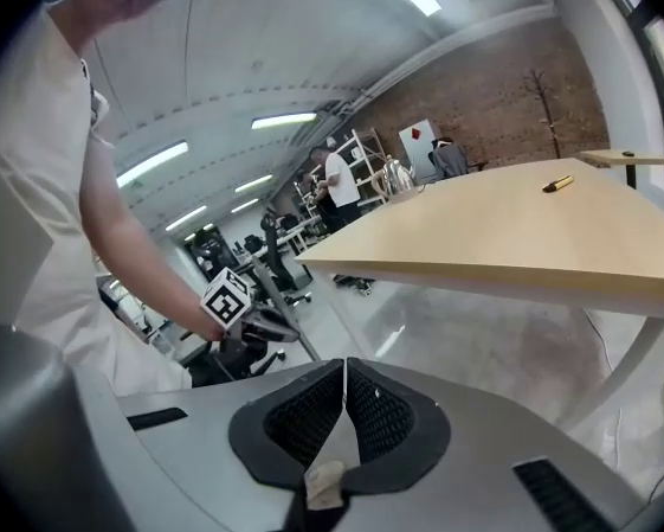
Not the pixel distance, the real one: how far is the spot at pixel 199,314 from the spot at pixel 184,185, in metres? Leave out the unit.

4.08

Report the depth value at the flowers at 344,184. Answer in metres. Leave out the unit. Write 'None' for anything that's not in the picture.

None

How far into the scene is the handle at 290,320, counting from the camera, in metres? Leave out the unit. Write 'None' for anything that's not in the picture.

0.35

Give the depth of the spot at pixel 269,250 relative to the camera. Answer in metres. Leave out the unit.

1.63

